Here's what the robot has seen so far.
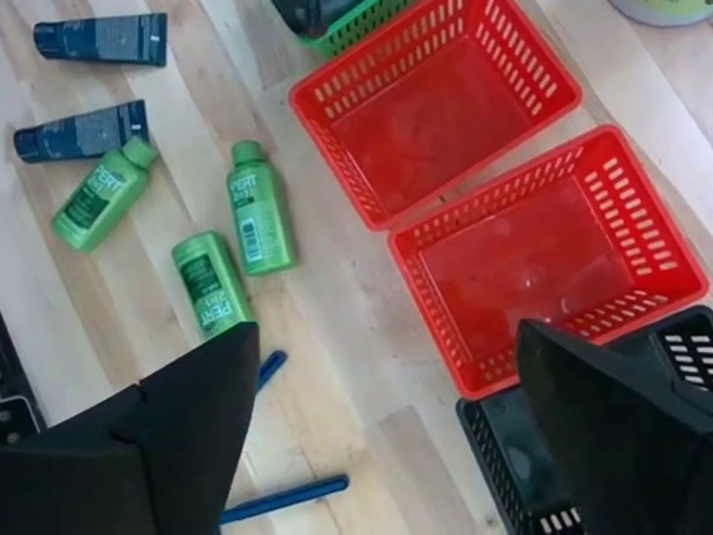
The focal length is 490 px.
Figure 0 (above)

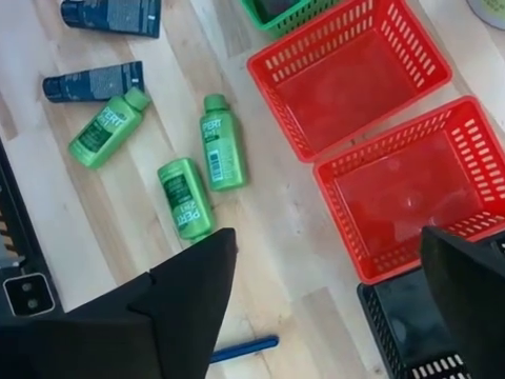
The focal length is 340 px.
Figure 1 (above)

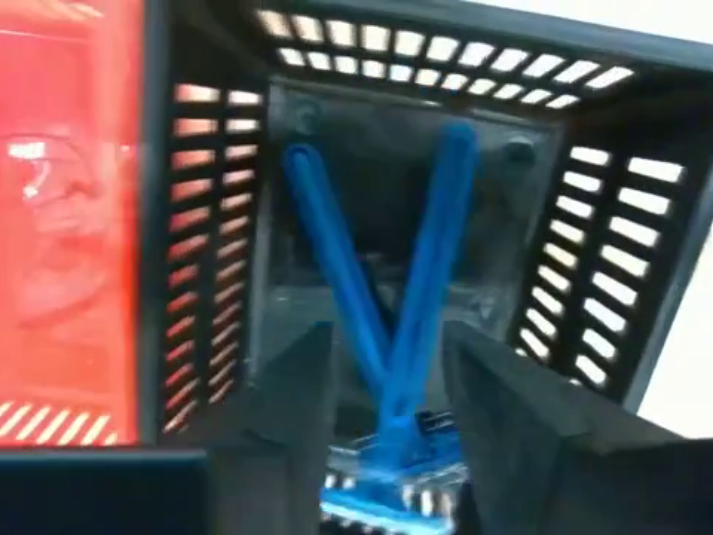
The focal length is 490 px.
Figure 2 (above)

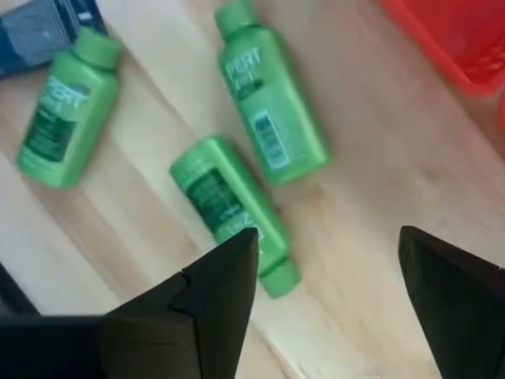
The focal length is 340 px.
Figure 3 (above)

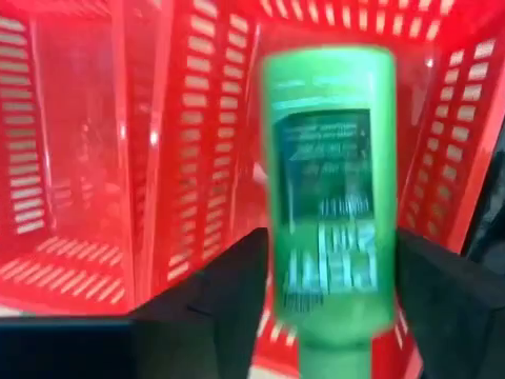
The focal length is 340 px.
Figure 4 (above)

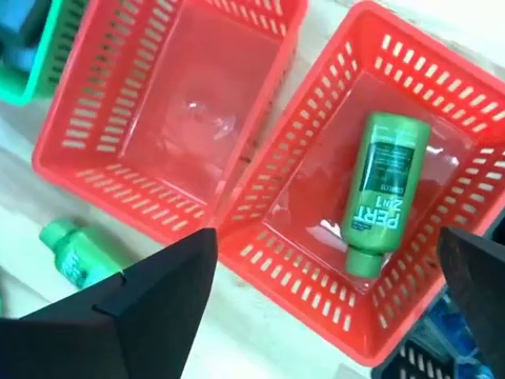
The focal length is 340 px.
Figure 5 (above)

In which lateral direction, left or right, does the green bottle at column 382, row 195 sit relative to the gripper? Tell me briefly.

Right!

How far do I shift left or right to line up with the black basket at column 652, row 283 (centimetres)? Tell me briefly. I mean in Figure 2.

Roughly 5.3 cm right.

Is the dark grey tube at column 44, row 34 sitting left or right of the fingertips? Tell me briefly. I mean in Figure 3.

The dark grey tube at column 44, row 34? left.

